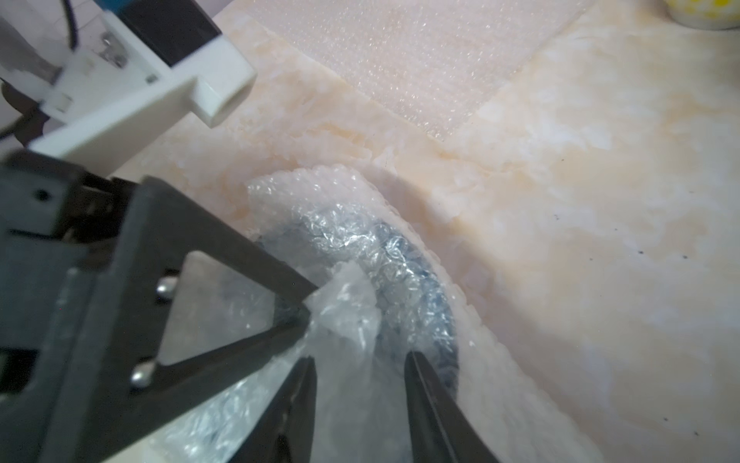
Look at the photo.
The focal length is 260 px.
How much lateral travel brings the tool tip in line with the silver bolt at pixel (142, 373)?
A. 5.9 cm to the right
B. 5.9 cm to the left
B.

